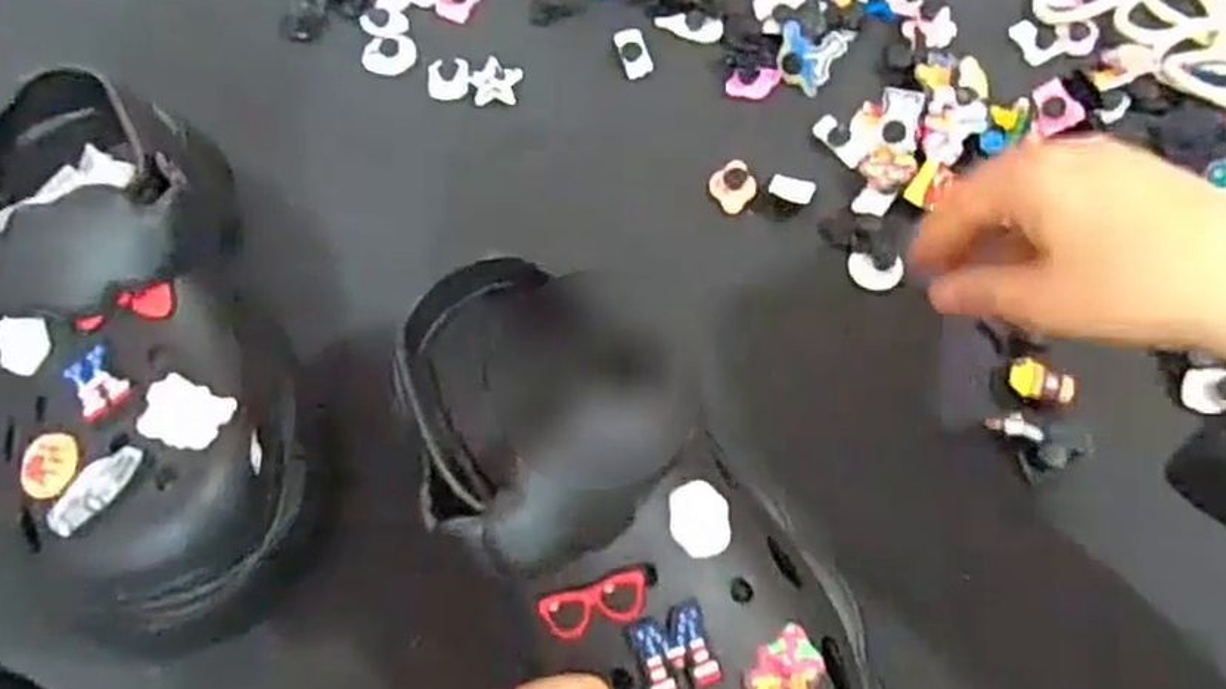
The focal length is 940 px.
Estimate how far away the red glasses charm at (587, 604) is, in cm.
28.4
